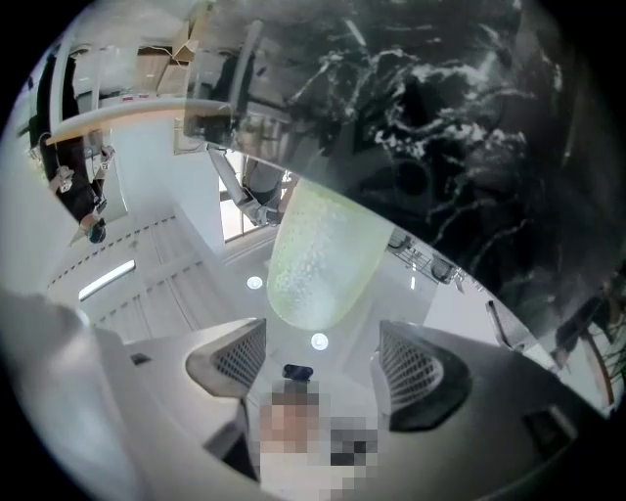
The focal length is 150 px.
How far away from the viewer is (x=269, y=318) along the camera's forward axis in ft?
7.583

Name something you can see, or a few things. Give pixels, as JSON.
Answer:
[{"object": "cup", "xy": [318, 259]}]
